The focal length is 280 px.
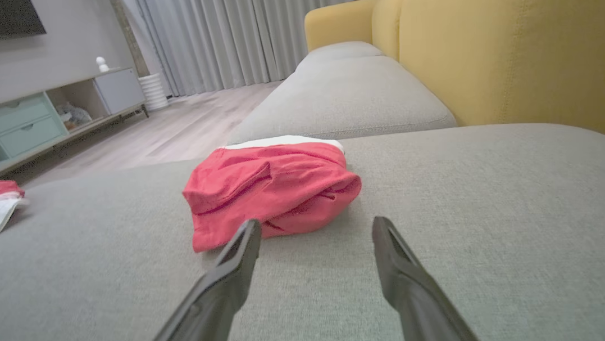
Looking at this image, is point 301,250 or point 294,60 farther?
point 294,60

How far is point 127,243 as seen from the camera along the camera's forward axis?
0.276m

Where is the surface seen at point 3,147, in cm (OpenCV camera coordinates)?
(-184.3, -14.5, 171.4)

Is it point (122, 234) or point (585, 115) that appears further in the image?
point (585, 115)

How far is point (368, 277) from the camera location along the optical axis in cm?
19.3

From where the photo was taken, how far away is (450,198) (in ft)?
0.837

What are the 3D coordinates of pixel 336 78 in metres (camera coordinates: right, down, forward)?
(0.121, -0.325, 1.031)

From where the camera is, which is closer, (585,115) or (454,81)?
(585,115)

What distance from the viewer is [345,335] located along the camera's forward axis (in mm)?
162

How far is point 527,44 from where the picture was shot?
491 mm

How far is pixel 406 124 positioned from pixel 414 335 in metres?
0.599

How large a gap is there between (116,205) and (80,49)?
3.208 meters

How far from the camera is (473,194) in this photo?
0.841 feet

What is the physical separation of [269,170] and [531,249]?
0.207m

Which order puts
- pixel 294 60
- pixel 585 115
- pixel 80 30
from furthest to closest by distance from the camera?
pixel 294 60
pixel 80 30
pixel 585 115

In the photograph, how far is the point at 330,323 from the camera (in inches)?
6.68

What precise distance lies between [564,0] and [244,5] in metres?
3.611

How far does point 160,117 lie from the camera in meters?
2.943

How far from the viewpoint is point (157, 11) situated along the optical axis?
3608 mm

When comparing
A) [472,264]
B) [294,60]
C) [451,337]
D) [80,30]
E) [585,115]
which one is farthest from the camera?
[294,60]

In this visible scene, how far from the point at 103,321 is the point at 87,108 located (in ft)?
9.810

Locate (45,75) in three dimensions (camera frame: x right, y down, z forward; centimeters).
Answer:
(-212.1, -78.6, 237.6)

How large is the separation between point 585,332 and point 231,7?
4.036 m
